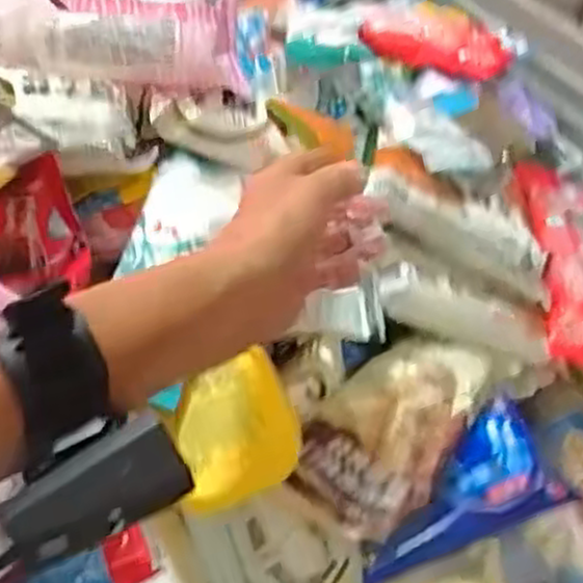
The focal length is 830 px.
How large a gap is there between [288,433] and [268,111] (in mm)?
222

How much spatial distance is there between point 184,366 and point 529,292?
0.957 ft

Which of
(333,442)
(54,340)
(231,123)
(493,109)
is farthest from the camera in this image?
(493,109)

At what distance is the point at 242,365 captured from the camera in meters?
0.455

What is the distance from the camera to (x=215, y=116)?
1.714 ft

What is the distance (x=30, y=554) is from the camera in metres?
0.304

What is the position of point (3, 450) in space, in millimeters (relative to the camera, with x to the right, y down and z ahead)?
(-107, 59, 306)

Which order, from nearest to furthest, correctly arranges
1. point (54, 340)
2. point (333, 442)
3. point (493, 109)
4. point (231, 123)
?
point (54, 340) → point (333, 442) → point (231, 123) → point (493, 109)

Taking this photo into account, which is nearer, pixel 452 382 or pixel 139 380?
pixel 139 380

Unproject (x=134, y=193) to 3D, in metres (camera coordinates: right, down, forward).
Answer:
(-0.098, -0.061, 0.510)

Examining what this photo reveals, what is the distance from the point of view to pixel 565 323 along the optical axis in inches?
22.72

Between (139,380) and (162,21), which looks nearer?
(139,380)

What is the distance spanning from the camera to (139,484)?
1.022ft

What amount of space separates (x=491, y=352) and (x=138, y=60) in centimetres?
29.7

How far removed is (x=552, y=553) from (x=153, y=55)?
398 mm

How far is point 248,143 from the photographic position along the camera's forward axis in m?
0.524

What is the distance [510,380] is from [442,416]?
3.48 inches

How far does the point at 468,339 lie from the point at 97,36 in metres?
0.307

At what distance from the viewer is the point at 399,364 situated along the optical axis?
53.0cm

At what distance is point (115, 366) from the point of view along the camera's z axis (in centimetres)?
33.2

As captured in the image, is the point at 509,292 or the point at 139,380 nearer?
the point at 139,380

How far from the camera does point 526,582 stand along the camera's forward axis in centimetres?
53.7

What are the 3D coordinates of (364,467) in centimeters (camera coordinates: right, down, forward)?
(4.0, 9.8, 47.3)
